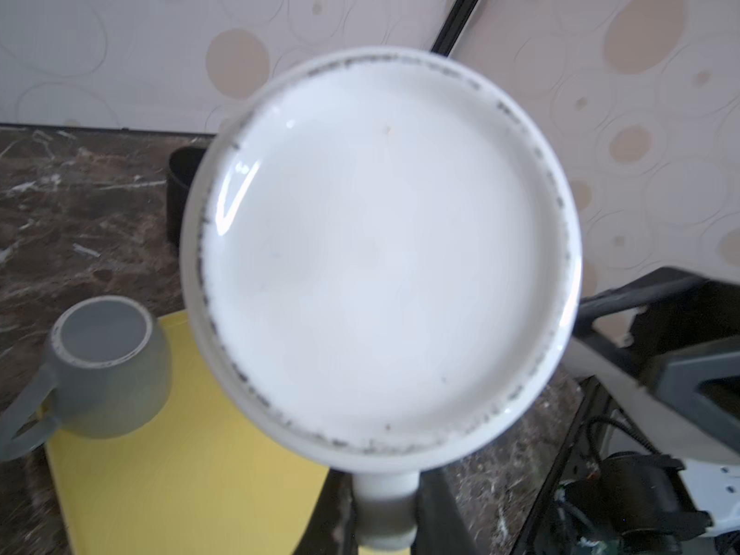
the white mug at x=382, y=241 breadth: 7 cm.
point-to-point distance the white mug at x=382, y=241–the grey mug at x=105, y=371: 24 cm.
